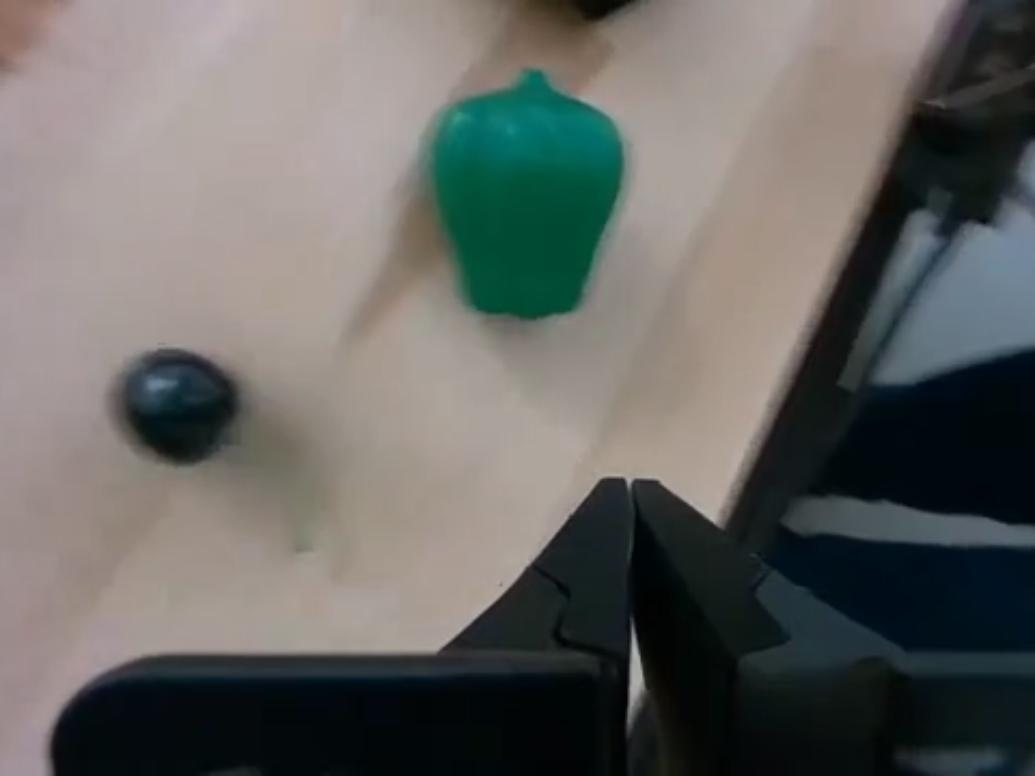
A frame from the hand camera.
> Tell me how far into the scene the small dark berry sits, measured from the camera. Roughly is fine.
Roughly 14 centimetres.
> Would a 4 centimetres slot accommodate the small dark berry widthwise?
Yes
